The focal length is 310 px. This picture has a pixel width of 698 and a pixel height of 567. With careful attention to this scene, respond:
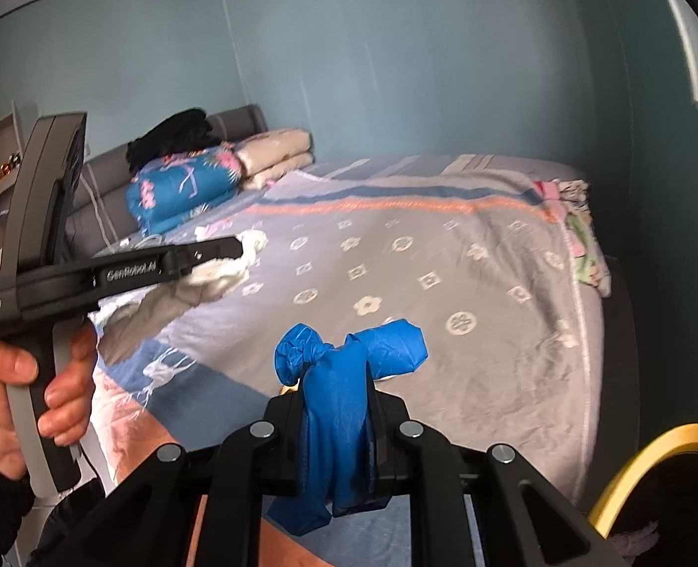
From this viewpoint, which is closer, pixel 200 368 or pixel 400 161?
pixel 200 368

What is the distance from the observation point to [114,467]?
264 mm

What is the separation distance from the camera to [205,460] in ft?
0.23

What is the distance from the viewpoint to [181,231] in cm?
133.0

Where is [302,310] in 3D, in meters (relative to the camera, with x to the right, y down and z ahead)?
(-0.084, 0.048, 0.540)

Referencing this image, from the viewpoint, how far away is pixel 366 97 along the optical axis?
166.0 cm

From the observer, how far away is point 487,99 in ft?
4.12

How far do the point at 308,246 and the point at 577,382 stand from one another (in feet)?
2.10

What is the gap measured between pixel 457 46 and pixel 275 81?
1.43 metres

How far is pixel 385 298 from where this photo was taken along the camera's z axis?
0.52 metres

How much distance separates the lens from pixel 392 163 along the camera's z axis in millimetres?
1581

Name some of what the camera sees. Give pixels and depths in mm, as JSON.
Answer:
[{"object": "limp blue glove", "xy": [339, 408], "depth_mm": 90}, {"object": "grey flower-print cover", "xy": [458, 279], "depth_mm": 503}]

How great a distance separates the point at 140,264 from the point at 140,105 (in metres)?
2.40

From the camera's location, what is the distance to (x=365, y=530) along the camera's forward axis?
202mm

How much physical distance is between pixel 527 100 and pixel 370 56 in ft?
3.14

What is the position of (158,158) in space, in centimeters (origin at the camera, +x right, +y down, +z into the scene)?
(-101.8, -68.7, 130.6)

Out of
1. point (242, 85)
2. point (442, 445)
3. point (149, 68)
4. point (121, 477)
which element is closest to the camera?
point (442, 445)
